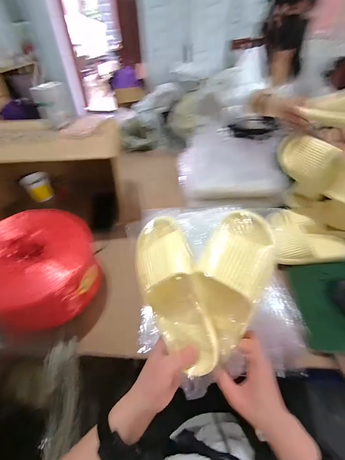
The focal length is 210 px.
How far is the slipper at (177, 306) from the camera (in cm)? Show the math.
Edges: (152, 219), (200, 376)
Actual size across the view ≈ 27.3 cm
Size in pixels = sqrt((200 - 152)^2 + (376 - 219)^2) = 164 px
Distance from the camera = focal length * actual size / size in pixels = 210 * 27.3 / 164 = 35.0 cm
